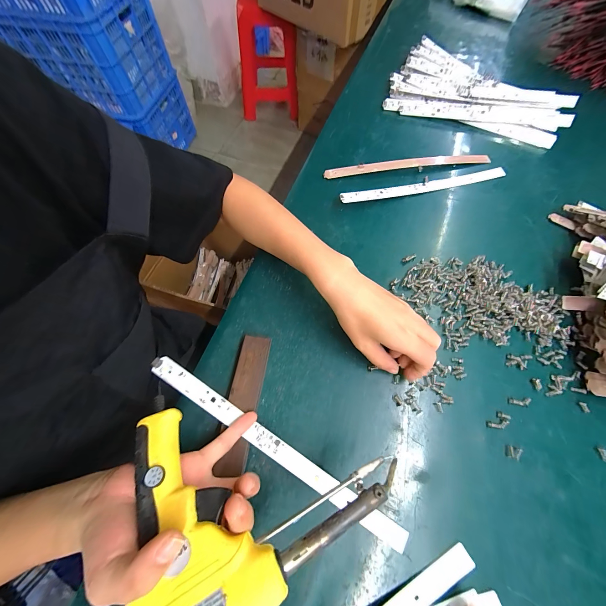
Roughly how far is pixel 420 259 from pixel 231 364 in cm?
27.9

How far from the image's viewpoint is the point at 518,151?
47.5 centimetres

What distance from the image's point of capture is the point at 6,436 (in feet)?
0.633

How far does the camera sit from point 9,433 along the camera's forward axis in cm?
19.5

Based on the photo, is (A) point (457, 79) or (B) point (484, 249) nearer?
(B) point (484, 249)

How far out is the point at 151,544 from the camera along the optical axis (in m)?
0.156

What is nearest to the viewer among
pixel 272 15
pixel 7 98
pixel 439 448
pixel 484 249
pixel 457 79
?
pixel 7 98

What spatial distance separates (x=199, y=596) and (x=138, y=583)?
3.6 cm

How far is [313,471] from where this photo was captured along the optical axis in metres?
0.250

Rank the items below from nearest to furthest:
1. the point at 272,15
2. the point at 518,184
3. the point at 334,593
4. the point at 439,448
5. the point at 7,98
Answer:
1. the point at 7,98
2. the point at 334,593
3. the point at 439,448
4. the point at 518,184
5. the point at 272,15

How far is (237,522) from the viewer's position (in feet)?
0.562

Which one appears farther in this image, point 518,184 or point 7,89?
point 518,184

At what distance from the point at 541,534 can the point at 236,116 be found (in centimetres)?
226.3

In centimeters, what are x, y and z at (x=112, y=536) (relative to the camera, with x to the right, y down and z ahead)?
(-12.6, 15.4, 17.3)

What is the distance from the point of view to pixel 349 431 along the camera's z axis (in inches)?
10.89

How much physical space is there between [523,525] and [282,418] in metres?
0.246

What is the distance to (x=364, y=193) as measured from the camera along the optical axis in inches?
15.55

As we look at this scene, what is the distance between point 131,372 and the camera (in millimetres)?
293

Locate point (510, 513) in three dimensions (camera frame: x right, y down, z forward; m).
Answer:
(0.198, 0.200, 0.250)

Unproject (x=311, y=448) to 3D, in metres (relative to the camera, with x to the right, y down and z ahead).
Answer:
(0.009, 0.146, 0.265)

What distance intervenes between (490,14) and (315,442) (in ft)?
3.621

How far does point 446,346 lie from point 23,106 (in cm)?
40.6

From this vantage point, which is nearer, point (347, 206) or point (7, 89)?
point (7, 89)
